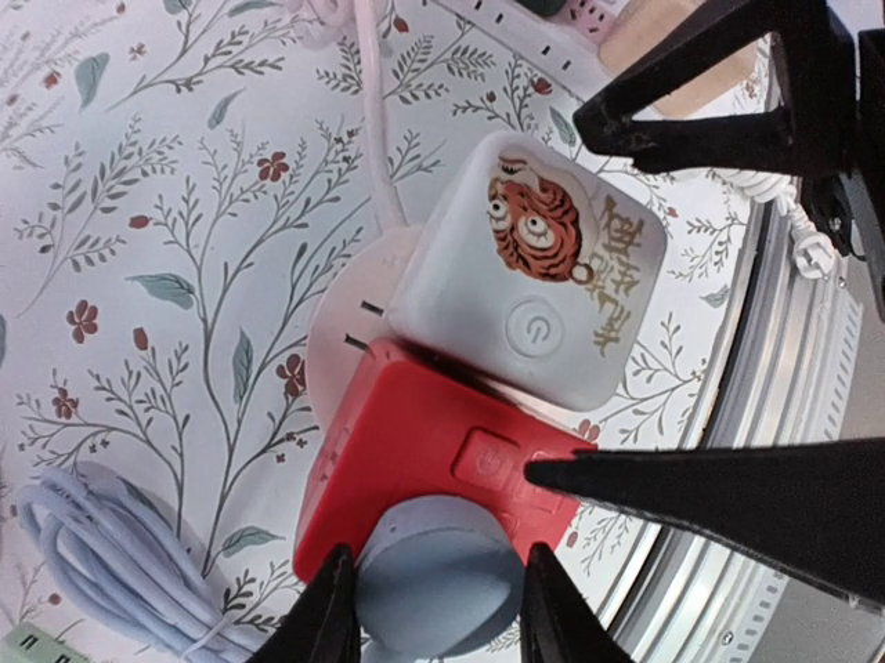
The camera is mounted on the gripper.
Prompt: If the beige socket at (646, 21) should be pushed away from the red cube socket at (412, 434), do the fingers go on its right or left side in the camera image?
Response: Left.

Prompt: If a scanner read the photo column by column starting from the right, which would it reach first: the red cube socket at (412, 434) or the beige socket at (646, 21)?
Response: The beige socket.

